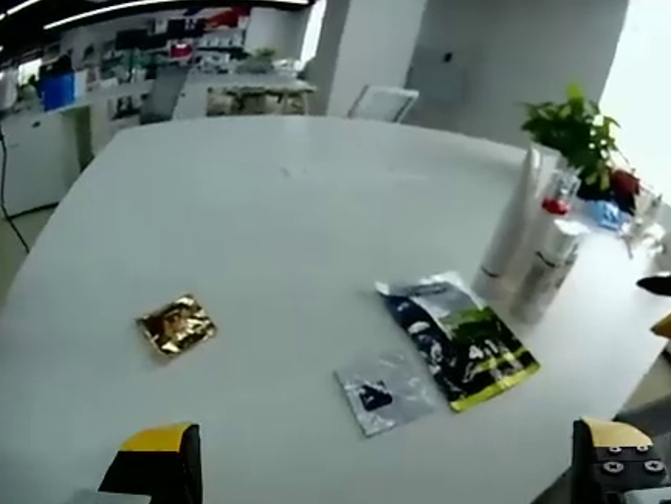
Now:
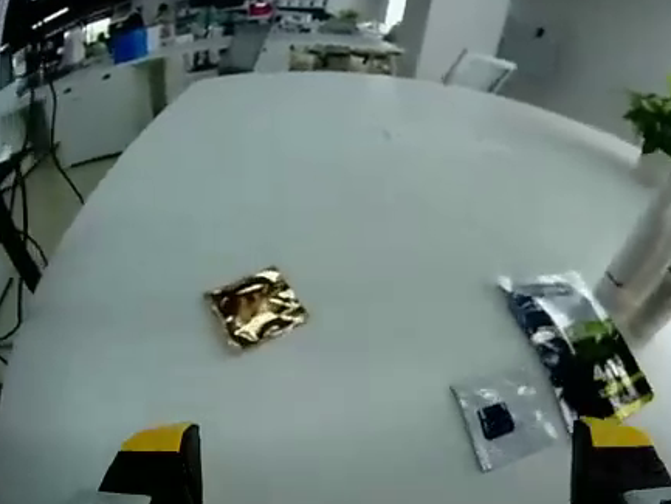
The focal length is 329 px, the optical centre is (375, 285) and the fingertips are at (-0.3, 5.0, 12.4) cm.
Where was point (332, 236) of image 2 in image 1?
[236, 265]
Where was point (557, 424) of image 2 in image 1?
[434, 395]
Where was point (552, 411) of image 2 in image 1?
[429, 386]
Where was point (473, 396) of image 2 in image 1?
[353, 378]
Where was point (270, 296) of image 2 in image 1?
[187, 316]
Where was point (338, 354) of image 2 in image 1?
[242, 356]
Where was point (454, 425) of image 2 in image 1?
[338, 402]
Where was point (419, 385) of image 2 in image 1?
[308, 374]
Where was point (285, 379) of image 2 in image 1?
[202, 378]
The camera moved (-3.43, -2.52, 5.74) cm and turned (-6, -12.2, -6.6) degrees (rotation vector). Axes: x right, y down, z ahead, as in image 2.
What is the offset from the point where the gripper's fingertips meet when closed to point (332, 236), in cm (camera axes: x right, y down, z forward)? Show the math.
In image 1: (236, 265)
Lens distortion: too large to triangulate
Depth ≈ 29.3 cm
Right of the camera ≈ -3.9 cm
Down from the camera ≈ -4.5 cm
Offset = (right, down, depth) - fingertips = (-3.9, -4.5, 29.3) - (-0.3, 5.0, 12.4) = (-3.6, -9.5, 16.9) cm
Between the fingers? no
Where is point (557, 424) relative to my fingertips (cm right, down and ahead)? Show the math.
In image 1: (434, 395)
Lens distortion: too large to triangulate
Depth ≈ 19.1 cm
Right of the camera ≈ 12.8 cm
Down from the camera ≈ 9.7 cm
Offset = (right, down, depth) - fingertips = (12.8, 9.7, 19.1) - (-0.3, 5.0, 12.4) = (13.1, 4.7, 6.7) cm
Between the fingers? no
